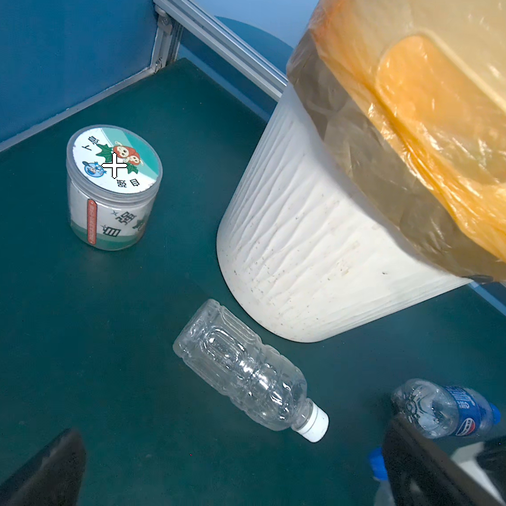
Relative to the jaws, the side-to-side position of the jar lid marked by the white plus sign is 4.0 inches to the left.
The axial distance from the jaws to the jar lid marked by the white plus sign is 8.1 inches.
